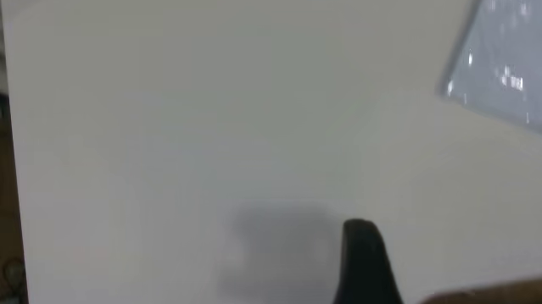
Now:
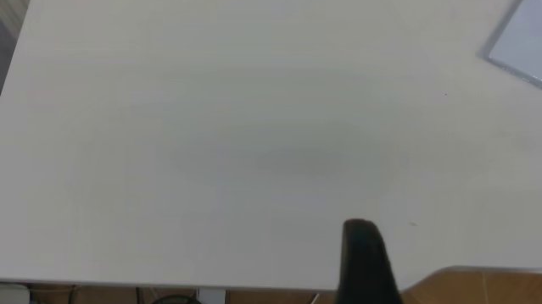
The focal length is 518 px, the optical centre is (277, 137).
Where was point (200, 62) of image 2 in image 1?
[188, 154]
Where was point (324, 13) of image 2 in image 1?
[287, 79]
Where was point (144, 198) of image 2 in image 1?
[175, 292]
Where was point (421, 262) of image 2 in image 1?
[410, 300]
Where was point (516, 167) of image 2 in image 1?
[478, 199]
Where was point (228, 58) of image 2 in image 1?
[212, 145]
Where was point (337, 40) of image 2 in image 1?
[304, 105]
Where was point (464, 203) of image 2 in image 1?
[438, 242]
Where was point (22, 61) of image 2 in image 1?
[31, 187]
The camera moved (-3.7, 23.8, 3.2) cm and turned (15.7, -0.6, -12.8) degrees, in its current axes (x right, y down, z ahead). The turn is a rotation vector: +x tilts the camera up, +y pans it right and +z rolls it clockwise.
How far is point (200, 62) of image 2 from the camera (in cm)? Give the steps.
Same point in image 1: (188, 154)
Lens distortion: small
With the camera's turn undone = (188, 154) rotated by (-15.7, 0.6, 12.8) degrees = (172, 279)
Shift in y = 279 - 62 = 217 px
Pixels from centre = 279 - 137 = 142 px
Depth = (focal length * move down - pixels from centre * move ahead) / shift = (518 * 23.8 - 142 * 3.2) / 217 = (12328.4 - 454.4) / 217 = 11874 / 217 = 54.7 cm
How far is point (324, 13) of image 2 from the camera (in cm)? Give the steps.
Same point in image 1: (287, 79)
Lens distortion: small
With the camera's turn undone = (287, 79) rotated by (-15.7, 0.6, 12.8) degrees = (289, 225)
Shift in y = 225 - 13 = 212 px
Pixels from centre = 225 - 137 = 88 px
Depth = (focal length * move down - pixels from centre * move ahead) / shift = (518 * 23.8 - 88 * 3.2) / 212 = (12328.4 - 281.6) / 212 = 12046.8 / 212 = 56.8 cm
